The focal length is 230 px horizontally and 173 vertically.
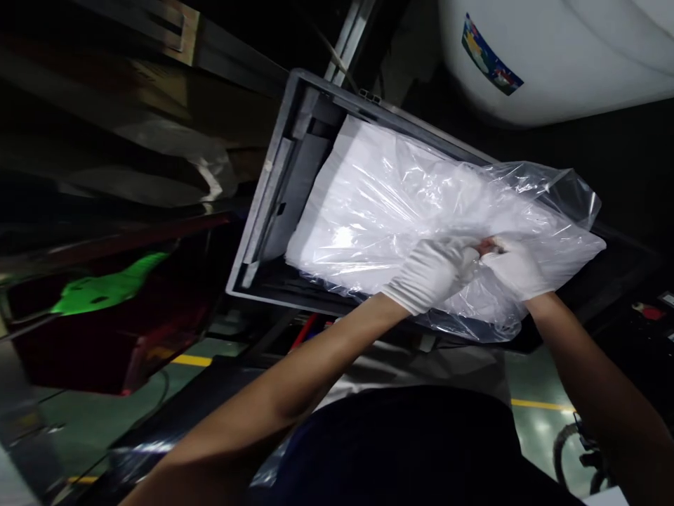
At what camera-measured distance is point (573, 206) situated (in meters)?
0.192

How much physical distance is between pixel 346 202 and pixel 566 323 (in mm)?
358

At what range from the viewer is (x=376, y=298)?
298 millimetres

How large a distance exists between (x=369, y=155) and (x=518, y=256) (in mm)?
261

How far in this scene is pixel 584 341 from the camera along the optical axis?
17.4cm

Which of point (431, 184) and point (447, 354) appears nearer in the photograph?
point (431, 184)

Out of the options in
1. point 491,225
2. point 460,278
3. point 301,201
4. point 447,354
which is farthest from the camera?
point 447,354

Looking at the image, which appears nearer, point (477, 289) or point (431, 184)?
point (431, 184)

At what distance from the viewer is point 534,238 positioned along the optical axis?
28.5 cm

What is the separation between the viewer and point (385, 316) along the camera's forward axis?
0.270 m

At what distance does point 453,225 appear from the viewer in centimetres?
30.7

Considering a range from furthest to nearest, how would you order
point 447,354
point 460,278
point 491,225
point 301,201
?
1. point 447,354
2. point 301,201
3. point 491,225
4. point 460,278

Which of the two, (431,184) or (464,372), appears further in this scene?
(464,372)

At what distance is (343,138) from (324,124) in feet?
0.114

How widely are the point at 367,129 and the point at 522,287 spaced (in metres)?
0.325

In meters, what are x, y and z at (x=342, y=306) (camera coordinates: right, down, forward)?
(0.007, 0.114, 0.425)

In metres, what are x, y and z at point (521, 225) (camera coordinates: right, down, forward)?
(0.262, -0.058, 0.281)

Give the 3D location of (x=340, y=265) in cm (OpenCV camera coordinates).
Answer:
(0.5, 2.7, 41.7)

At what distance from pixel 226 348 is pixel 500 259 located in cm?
216.9

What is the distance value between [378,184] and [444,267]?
0.173 m

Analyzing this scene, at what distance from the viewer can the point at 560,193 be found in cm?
19.3

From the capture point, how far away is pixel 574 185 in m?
0.183

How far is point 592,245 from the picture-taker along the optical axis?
250mm
